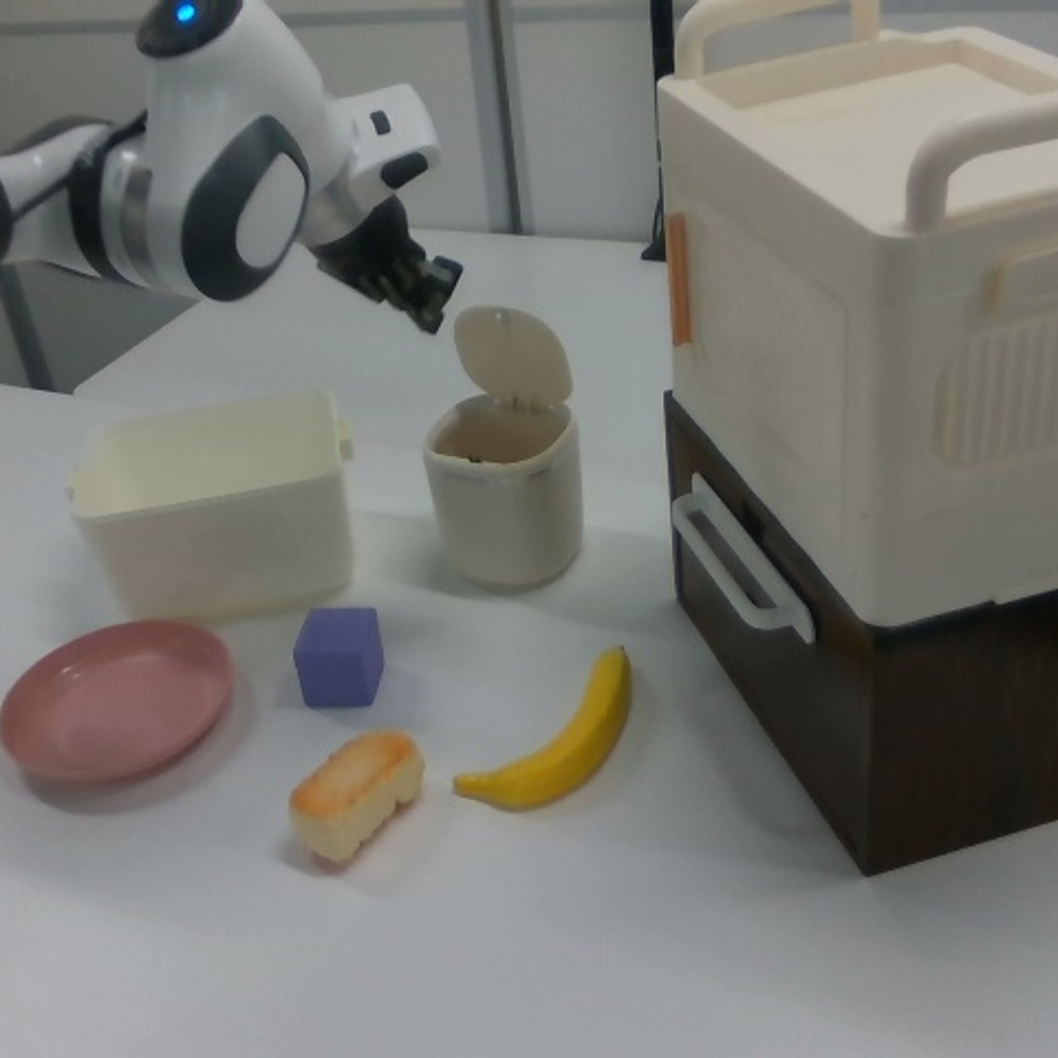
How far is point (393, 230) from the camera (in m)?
0.948
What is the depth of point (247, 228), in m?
0.794
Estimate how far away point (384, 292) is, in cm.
103.1
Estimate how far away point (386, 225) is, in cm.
94.2
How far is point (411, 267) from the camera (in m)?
0.976
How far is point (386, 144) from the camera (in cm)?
88.7
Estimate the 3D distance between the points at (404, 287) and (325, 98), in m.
0.192
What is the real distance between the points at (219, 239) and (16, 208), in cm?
12.7
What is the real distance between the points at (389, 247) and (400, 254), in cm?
1.4
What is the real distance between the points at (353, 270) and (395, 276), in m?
0.048
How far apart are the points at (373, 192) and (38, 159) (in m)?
0.214
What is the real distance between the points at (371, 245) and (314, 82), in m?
0.136
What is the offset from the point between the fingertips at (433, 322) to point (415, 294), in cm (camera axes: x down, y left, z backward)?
-1.3, 1.2, 6.1
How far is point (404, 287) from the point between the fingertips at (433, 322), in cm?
8.1
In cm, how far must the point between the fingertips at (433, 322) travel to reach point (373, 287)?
8.2
